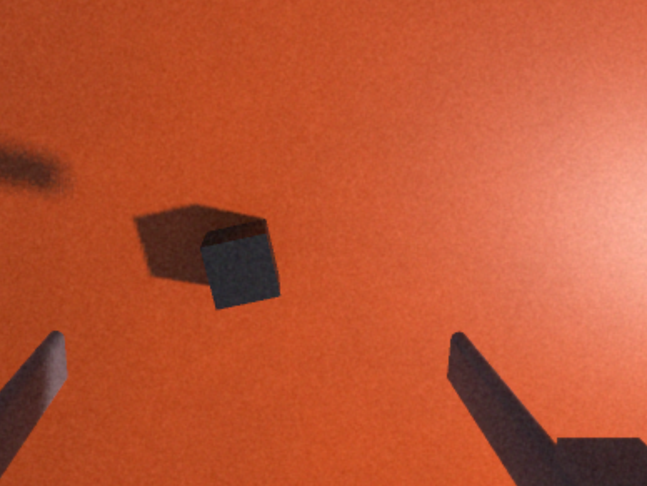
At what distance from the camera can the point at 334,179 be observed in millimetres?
260

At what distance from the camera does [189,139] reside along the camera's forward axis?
24.8 cm

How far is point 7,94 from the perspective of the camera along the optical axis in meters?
0.235

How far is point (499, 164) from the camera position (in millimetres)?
266

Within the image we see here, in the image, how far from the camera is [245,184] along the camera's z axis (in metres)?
0.256

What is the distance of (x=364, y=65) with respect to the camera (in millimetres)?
248

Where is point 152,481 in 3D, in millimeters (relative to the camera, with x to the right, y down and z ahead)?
(-91, 125, 292)

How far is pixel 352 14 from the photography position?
0.242 m

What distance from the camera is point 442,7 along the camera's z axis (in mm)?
246

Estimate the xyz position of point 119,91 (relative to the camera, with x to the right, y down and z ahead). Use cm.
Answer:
(-9.1, -6.8, 24.0)
